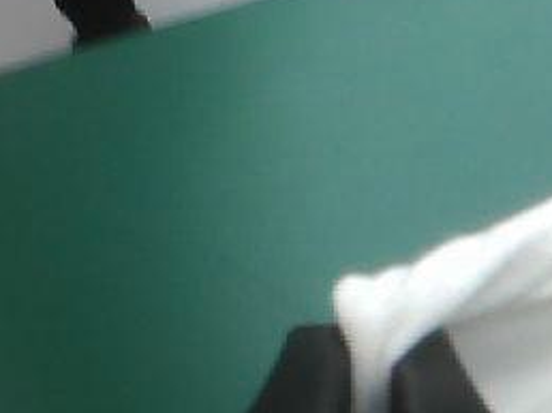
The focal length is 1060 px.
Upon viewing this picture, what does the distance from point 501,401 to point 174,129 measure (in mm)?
599

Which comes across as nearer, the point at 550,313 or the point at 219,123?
the point at 550,313

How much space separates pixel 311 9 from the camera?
761 mm

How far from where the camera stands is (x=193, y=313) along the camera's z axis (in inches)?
24.23

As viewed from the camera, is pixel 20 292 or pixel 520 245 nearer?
pixel 520 245

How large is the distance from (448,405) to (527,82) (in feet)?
2.00

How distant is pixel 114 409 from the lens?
0.59 m

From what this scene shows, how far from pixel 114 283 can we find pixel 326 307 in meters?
0.13

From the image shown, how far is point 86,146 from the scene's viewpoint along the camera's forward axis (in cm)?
71.5

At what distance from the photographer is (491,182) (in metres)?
0.64

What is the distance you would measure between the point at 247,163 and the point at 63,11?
1.22 meters

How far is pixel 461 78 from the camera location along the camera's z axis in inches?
27.31

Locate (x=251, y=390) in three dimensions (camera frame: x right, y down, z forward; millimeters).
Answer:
(-12, 98, 579)

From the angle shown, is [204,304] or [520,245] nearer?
[520,245]

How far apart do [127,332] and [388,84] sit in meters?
0.23

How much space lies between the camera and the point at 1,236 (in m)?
0.68

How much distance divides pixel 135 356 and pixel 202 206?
0.348ft

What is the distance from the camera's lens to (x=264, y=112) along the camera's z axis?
0.71 meters

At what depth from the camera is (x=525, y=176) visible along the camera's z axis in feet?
2.08

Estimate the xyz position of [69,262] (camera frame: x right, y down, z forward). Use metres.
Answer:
(-0.123, 0.033, 0.655)

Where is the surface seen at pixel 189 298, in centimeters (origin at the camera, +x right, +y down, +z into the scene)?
(-4.9, 5.3, 62.2)
